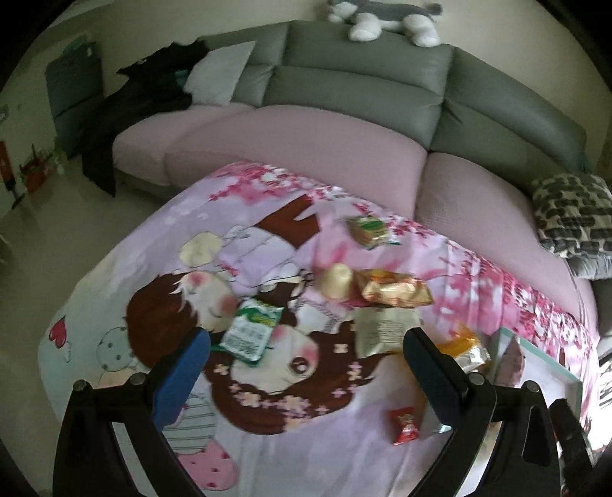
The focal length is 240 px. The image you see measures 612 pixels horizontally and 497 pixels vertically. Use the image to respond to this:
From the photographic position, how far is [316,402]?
0.201 meters

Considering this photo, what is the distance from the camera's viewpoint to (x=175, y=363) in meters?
0.075

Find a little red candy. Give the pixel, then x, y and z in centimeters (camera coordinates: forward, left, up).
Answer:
(404,426), at (17.6, -9.8, -16.1)

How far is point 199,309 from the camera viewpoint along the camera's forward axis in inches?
9.82

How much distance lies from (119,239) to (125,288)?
859 millimetres

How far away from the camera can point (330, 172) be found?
1.564ft

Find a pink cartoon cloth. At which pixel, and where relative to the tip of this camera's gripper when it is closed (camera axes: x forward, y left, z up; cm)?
[267, 439], offset (4.3, 3.5, -13.0)

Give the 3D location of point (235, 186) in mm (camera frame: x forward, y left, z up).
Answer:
(397, 126, 139)

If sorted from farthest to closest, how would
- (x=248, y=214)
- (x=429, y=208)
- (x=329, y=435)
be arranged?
(x=429, y=208) → (x=248, y=214) → (x=329, y=435)

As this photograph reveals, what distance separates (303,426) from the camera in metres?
0.185

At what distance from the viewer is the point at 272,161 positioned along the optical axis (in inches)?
19.56

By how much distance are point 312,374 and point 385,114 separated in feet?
2.963

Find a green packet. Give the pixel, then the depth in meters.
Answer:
(251, 332), 0.222 meters

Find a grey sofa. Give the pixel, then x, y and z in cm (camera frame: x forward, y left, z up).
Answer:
[363,77], at (70.9, -23.8, 75.5)

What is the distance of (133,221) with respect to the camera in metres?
0.898

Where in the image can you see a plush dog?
[386, 19]

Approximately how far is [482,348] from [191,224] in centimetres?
42.4

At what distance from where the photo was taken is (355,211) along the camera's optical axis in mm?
369

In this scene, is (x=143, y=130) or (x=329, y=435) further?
(x=143, y=130)

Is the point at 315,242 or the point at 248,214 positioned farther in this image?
the point at 248,214

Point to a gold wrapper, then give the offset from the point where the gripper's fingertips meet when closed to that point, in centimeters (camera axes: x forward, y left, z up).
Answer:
(394,292), offset (11.8, -10.0, 0.2)

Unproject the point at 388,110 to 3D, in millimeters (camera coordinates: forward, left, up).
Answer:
(720, -317, 585)

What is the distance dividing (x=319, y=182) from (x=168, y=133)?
67.4 cm
